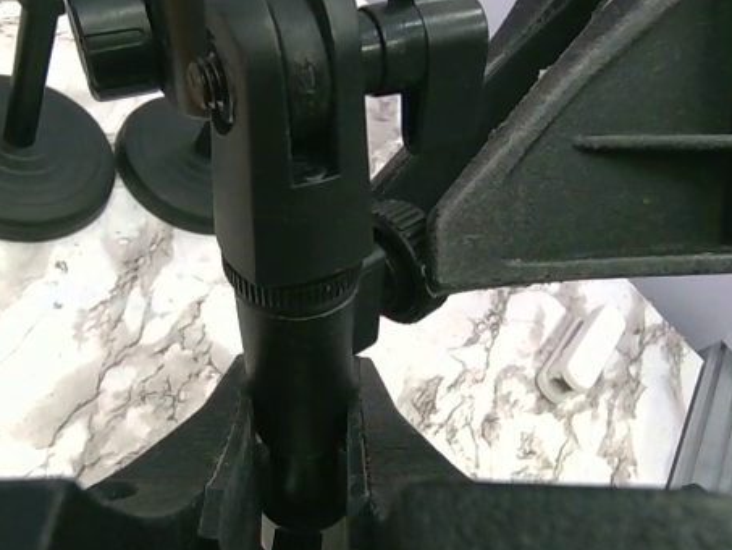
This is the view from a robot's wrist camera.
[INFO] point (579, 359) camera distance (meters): 0.501
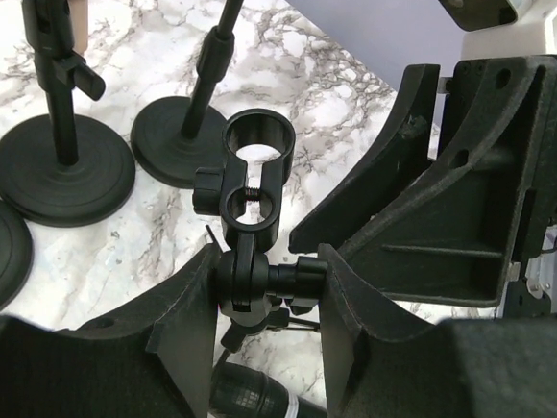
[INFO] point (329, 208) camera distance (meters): 0.199
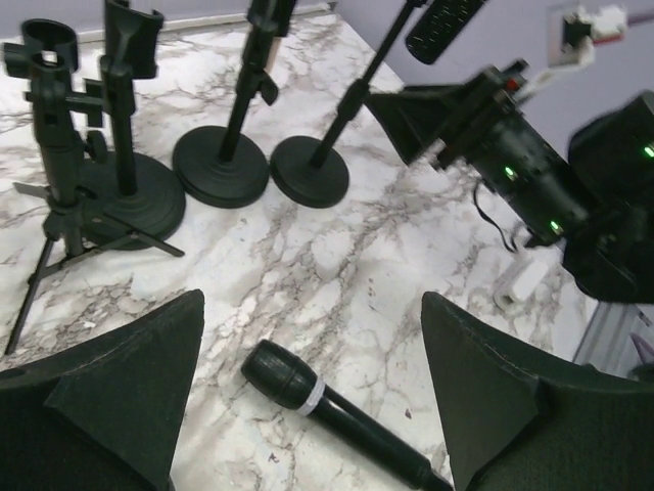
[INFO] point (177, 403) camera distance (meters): 0.122
